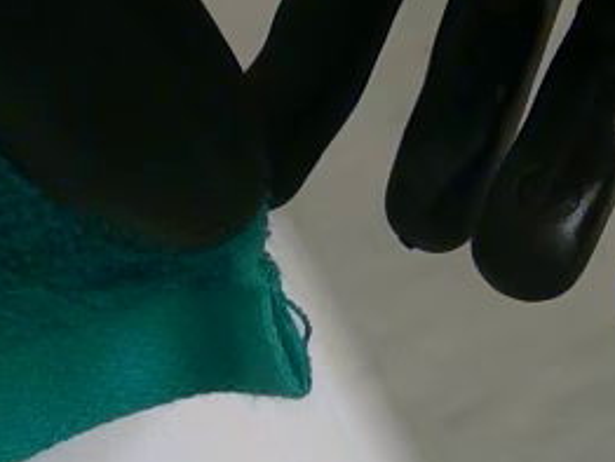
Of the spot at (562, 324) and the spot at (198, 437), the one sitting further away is the spot at (562, 324).
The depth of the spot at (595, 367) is fifty-five centimetres.
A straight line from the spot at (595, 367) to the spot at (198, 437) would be twenty-eight centimetres long.
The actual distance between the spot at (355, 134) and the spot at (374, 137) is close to one centimetre.
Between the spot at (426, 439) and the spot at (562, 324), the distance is twelve centimetres.
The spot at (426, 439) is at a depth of fifty-nine centimetres.
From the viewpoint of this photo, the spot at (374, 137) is fifty-four centimetres away.
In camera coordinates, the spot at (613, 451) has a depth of fifty-six centimetres.
